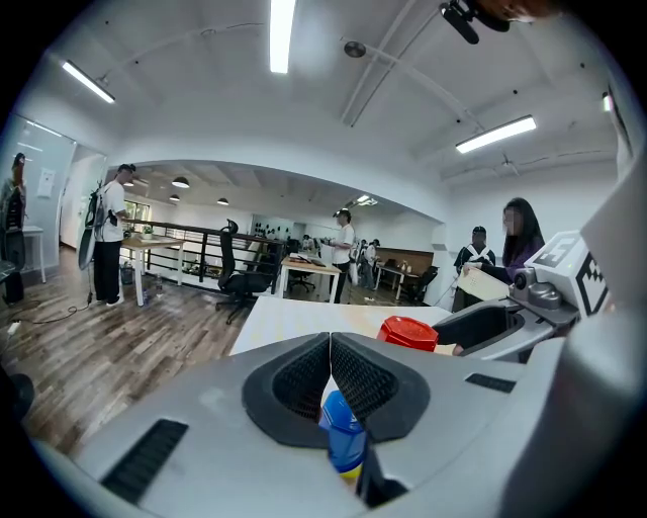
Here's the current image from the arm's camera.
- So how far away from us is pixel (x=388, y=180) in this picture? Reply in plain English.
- The range from the camera to pixel (x=388, y=180) is 258.3 cm.
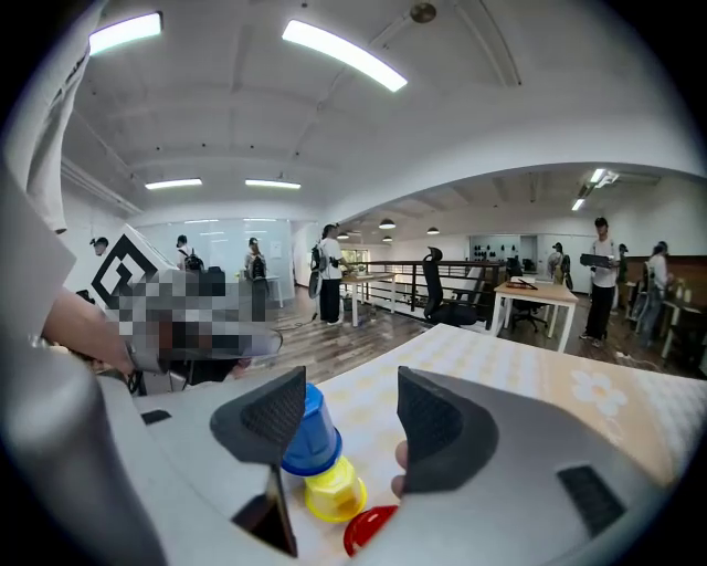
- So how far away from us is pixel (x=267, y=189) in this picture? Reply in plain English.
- The range from the camera to pixel (x=267, y=189) is 389.0 cm.
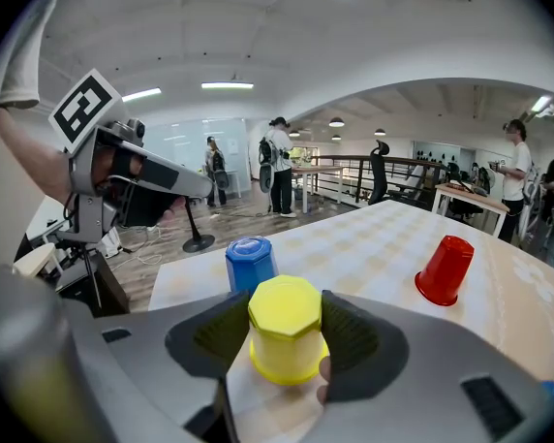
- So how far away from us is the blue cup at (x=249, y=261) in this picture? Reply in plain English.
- The range from the camera to the blue cup at (x=249, y=261) is 12.7 cm.
